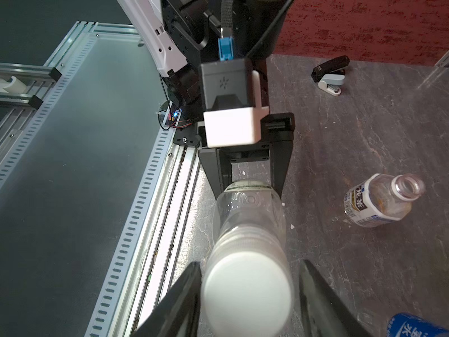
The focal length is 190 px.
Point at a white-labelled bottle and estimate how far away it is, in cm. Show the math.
Location: (377, 204)
Edges: (344, 207), (425, 188)
Span in pixels = √((425 - 344)² + (207 - 188)²) = 83 px
Actual span ≈ 11.0 cm
Depth = focal length · actual span / span in pixels = 190 · 11.0 / 83 = 25.2 cm
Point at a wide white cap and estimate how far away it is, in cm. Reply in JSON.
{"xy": [247, 292], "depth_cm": 7.2}
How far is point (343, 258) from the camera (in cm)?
38.5
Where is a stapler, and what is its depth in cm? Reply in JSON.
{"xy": [330, 82], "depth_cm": 53.1}
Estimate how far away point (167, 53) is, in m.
0.363
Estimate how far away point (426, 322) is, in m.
0.233
